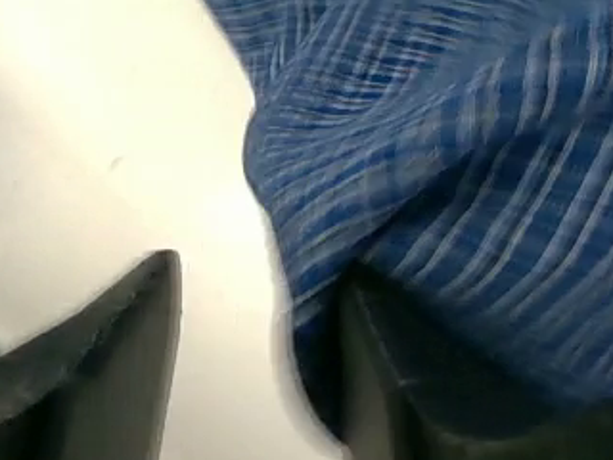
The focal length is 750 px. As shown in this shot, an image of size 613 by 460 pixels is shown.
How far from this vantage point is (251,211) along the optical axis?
258 mm

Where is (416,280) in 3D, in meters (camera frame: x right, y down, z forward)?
(0.019, 0.008, 0.129)

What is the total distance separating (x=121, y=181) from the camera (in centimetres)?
28.8

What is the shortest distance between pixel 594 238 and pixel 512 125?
0.023 metres

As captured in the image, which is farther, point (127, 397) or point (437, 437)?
point (127, 397)

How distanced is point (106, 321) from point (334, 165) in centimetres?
5.0

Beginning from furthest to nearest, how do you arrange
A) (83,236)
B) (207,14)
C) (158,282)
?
1. (83,236)
2. (207,14)
3. (158,282)

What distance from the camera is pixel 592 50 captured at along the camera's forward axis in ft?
0.406

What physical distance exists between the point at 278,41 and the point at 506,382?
16.9cm

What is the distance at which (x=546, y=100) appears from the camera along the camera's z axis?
0.407ft

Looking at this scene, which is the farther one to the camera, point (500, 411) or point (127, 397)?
point (127, 397)

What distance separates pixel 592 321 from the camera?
132 millimetres

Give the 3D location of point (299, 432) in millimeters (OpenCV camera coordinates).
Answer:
(-3, 68, 260)

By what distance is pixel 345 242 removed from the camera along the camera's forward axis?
0.131 meters

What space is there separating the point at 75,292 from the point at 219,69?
0.115 m

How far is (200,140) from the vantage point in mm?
266

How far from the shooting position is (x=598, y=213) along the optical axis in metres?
0.126

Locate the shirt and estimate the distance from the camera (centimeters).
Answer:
[552, 161], 12.7 centimeters
